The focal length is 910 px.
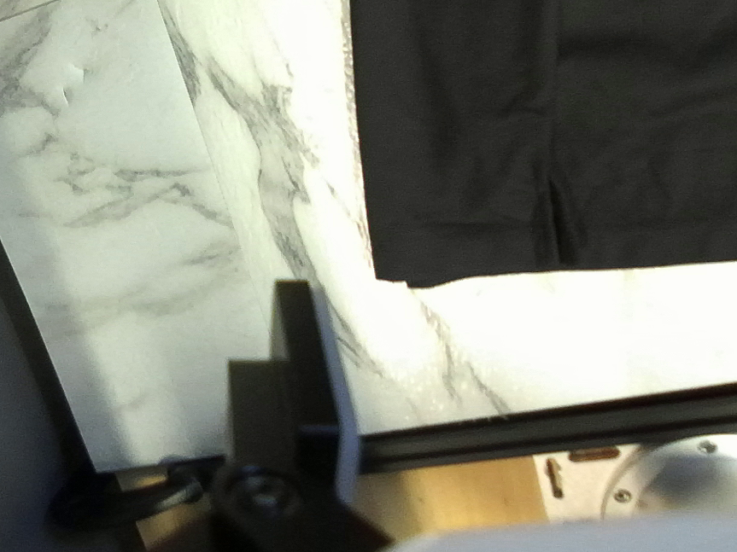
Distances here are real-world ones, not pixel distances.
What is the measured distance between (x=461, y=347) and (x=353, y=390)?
2.83 inches

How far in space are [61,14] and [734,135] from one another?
1.175ft

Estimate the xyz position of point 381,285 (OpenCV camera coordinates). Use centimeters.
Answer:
(0.6, 0.6, 55.9)

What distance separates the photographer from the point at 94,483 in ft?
2.098

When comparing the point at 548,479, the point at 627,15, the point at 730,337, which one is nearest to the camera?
the point at 627,15

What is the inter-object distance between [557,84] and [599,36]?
0.028 metres

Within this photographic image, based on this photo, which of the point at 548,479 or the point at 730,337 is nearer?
the point at 730,337

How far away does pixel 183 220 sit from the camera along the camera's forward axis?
0.558 m

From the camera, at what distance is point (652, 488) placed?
1.788ft

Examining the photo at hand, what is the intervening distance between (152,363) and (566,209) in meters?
0.269

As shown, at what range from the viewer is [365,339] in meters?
0.575

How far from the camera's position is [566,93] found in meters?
0.502

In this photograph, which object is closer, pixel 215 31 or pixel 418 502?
pixel 215 31

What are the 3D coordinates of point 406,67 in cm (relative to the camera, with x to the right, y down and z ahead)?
(1.8, -10.8, 50.4)

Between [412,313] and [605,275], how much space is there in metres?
0.106

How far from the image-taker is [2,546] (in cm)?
56.7

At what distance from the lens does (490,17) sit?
49.1 cm

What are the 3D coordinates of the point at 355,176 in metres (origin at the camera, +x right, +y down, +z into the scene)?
(-0.008, -0.056, 0.536)

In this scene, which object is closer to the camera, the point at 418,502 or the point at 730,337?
the point at 730,337

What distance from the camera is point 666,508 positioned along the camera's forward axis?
52.3 centimetres

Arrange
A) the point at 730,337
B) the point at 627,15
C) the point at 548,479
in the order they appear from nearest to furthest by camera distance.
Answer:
1. the point at 627,15
2. the point at 730,337
3. the point at 548,479

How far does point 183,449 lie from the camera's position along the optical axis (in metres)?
0.622

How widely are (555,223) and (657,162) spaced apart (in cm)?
5.7
